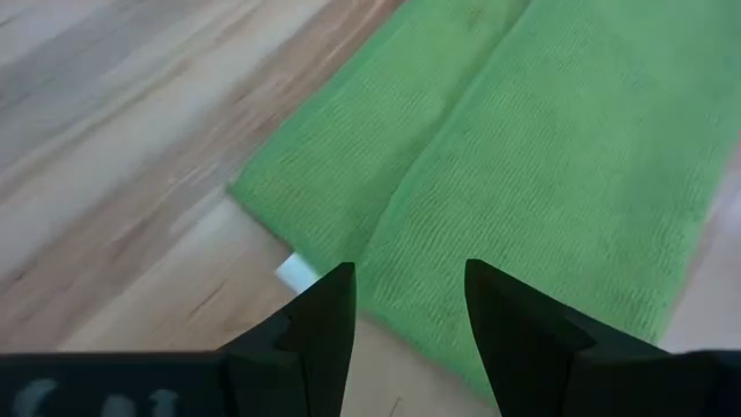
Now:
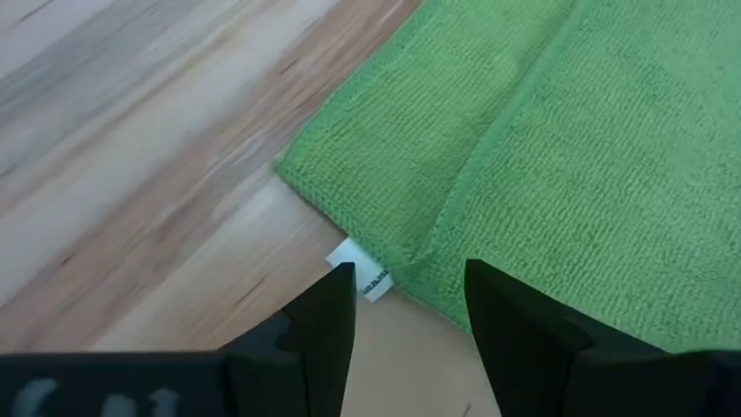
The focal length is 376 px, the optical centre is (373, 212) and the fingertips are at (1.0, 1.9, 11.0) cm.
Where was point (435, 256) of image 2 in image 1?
[370, 267]
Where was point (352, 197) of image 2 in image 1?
[299, 216]
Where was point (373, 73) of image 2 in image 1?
[320, 105]
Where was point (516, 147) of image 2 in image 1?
[442, 173]
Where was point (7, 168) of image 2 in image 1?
out of view
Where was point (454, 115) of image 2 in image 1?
[389, 145]
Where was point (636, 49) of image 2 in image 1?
[539, 92]
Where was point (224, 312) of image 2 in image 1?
[181, 319]
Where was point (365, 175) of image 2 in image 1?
[310, 196]
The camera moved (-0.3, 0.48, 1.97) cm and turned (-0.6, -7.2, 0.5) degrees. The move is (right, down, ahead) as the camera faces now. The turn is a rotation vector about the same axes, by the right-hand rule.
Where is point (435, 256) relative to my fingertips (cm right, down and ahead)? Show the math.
Same point in image 1: (370, 267)
Lens distortion: small
Without the rotation = (370, 267) rotated by (0.6, 7.2, -0.5) degrees = (418, 263)
Parallax in x = 418 - 435 = -17 px
Pixels from centre = 418 - 373 = 45 px
Depth = (focal length * move right - pixels from centre * move ahead) / parallax = (376 * (-0.3) - 45 * 1.97) / (-17) = (-112.8 - 88.65) / (-17) = -201.45 / (-17) = 11.8 cm
Right of the camera = (x - centre x) * depth / focal length = (435 - 373) * 11.8 / 376 = 1.9 cm
Down from the camera = (y - centre y) * depth / focal length = (256 - 212) * 11.8 / 376 = 1.4 cm
From the fingertips = (right, down, depth) - fingertips = (1.9, 1.4, 11.8) - (1.0, 1.9, 11.0) = (0.9, -0.5, 0.8) cm
Between the fingers? maybe
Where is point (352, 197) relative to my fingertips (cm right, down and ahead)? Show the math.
Same point in image 1: (299, 216)
Lens distortion: small
Without the rotation = (299, 216) rotated by (0.6, 7.2, -0.5) degrees = (347, 212)
Parallax in y = 212 - 197 = 15 px
Pixels from centre = 212 - 212 = 0 px
Depth = (focal length * move down - pixels from centre * move ahead) / parallax = (376 * 0.48 - 0 * 1.97) / 15 = (180.48 - 0) / 15 = 180.48 / 15 = 12.0 cm
Right of the camera = (x - centre x) * depth / focal length = (352 - 373) * 12.0 / 376 = -0.7 cm
Down from the camera = (y - centre y) * depth / focal length = (197 - 212) * 12.0 / 376 = -0.5 cm
From the fingertips = (right, down, depth) - fingertips = (-0.7, -0.5, 12.0) - (1.0, 1.9, 11.0) = (-1.7, -2.4, 1.0) cm
Between the fingers? no
